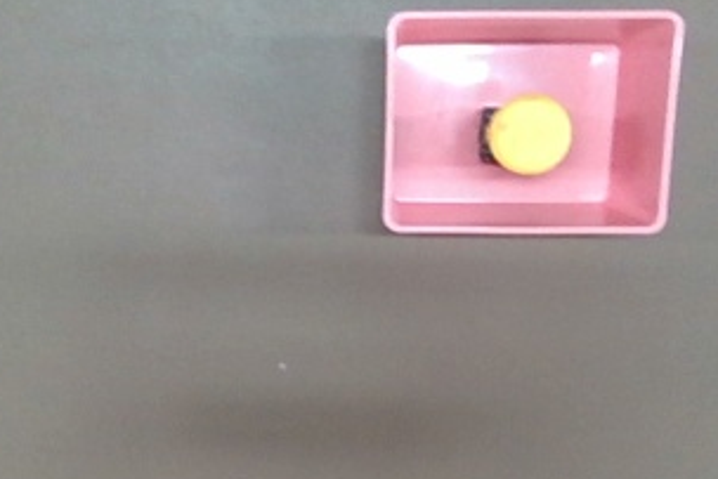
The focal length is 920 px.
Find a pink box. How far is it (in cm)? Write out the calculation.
Position in the image: (610, 62)
Edges: (386, 122), (671, 122)
Span in the image = 671 - 386 = 285 px
Real span ~ 15.3 cm
Depth = focal length * real span / span in the image = 920 * 15.3 / 285 = 49.4 cm
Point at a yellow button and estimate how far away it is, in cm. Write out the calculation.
Position in the image: (527, 128)
Edges: (485, 135), (570, 135)
Span in the image = 570 - 485 = 85 px
Real span ~ 4.1 cm
Depth = focal length * real span / span in the image = 920 * 4.1 / 85 = 44.4 cm
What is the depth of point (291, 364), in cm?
56.7
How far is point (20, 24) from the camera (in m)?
0.53
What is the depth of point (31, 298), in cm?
56.3
